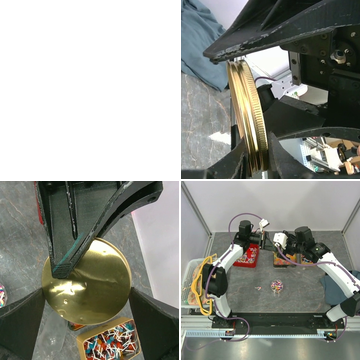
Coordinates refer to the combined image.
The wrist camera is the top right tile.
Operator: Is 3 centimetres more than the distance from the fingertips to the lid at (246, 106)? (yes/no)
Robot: no
